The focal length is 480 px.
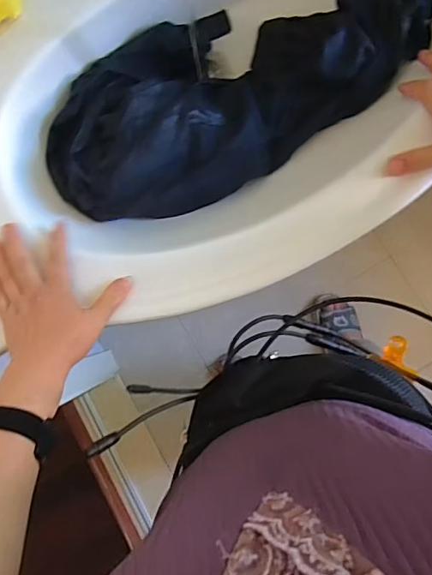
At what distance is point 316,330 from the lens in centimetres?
52.6

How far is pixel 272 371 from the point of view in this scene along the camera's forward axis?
1.620ft

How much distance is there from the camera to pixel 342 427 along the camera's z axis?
0.383 m

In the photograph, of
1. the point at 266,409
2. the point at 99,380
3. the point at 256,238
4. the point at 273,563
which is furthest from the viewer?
the point at 99,380

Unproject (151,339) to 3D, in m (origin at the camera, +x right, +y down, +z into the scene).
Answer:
(-0.198, 0.157, 1.472)

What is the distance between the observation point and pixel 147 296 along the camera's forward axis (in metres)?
0.530

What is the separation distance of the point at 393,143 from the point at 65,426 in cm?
126.9

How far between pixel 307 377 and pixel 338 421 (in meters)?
0.087

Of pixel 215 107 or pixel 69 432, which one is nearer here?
pixel 215 107

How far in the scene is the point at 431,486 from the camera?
0.830 ft

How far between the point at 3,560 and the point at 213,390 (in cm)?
23.1

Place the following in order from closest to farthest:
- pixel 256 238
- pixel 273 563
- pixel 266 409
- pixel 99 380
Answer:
pixel 273 563, pixel 266 409, pixel 256 238, pixel 99 380

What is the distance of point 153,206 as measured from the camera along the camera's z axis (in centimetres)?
53.1

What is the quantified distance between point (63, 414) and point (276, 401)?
3.673ft

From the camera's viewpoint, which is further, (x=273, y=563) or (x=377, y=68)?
(x=377, y=68)

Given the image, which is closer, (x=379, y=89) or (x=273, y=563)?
(x=273, y=563)

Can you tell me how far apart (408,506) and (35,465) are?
0.981 feet

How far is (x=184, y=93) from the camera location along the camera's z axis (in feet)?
1.814

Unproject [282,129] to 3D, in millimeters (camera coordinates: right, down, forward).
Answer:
(80, -192, 576)

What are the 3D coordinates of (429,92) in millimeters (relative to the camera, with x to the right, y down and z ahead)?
(220, -202, 495)

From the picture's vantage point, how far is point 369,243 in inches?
56.06

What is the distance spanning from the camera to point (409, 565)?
0.737 ft

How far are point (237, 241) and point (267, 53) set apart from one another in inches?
10.68
